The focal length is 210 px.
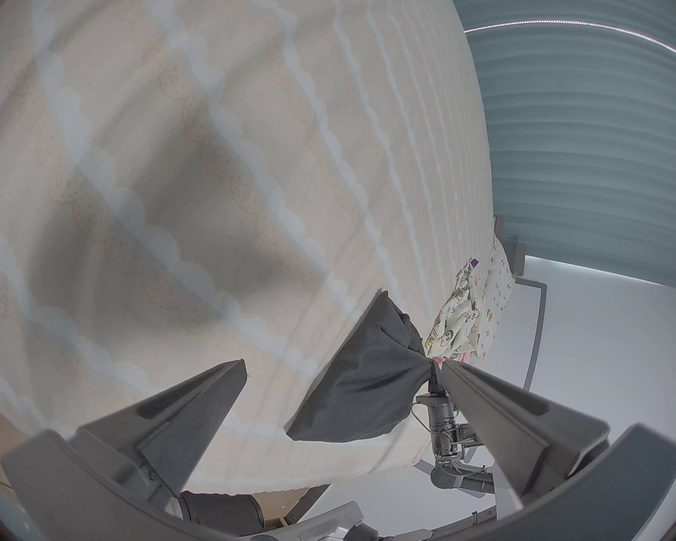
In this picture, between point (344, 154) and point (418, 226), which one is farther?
point (418, 226)

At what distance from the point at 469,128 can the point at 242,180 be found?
2.347 feet

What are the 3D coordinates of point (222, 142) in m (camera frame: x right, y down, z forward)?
(-0.069, -0.075, 0.105)

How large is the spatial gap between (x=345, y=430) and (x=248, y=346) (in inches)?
7.67

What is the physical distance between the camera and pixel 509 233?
4.952 ft

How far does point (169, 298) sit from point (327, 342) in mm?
150

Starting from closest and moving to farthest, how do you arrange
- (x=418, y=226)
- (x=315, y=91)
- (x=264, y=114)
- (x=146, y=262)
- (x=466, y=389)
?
(x=466, y=389) → (x=146, y=262) → (x=264, y=114) → (x=315, y=91) → (x=418, y=226)

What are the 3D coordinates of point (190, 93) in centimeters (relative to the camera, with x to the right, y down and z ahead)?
(-8.4, -9.9, 8.2)

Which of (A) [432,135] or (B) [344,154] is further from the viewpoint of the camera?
(A) [432,135]

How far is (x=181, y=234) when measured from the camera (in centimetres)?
10.2

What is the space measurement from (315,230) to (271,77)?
4.82 inches

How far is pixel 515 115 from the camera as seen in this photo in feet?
2.736

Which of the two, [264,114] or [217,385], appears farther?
[264,114]

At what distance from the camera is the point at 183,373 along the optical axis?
11.3cm

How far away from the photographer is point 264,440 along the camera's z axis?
171mm

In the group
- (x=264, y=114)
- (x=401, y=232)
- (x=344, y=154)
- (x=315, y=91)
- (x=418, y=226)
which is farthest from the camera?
(x=418, y=226)

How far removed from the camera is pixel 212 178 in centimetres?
10.7

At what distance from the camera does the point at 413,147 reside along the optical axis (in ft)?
0.878

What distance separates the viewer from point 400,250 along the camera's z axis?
0.286m

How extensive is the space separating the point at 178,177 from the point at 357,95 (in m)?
0.180

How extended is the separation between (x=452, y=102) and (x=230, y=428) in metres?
0.678

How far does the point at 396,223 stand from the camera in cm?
26.4

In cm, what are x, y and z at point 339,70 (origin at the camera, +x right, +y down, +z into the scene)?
(0.1, -18.4, 14.9)
